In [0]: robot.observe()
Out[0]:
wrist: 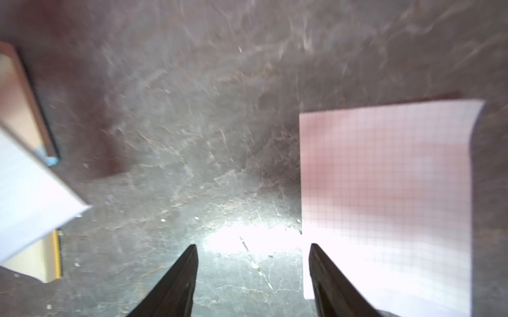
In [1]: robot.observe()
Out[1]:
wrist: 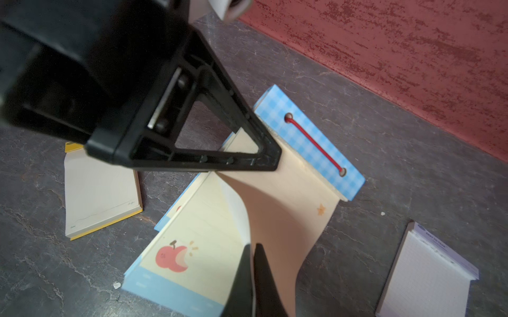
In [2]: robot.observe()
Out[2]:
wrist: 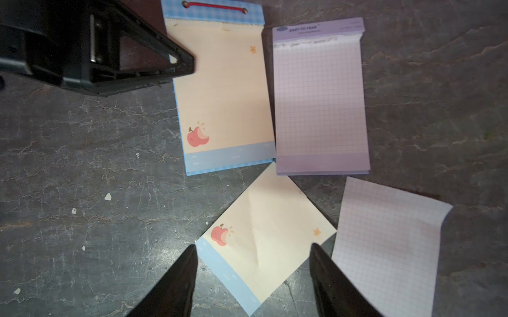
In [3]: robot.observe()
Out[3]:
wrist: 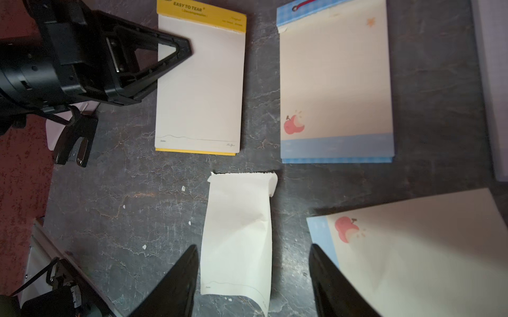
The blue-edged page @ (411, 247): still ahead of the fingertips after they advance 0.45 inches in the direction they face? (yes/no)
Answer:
Yes.
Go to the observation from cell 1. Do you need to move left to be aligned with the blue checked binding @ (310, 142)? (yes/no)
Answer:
No.
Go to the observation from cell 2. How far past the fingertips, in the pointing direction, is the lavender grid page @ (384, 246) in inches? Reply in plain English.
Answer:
The lavender grid page @ (384, 246) is 2.2 inches ahead.
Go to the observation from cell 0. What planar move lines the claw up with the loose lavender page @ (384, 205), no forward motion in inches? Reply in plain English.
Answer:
3.3 inches to the right and 0.4 inches up to line up with the loose lavender page @ (384, 205).
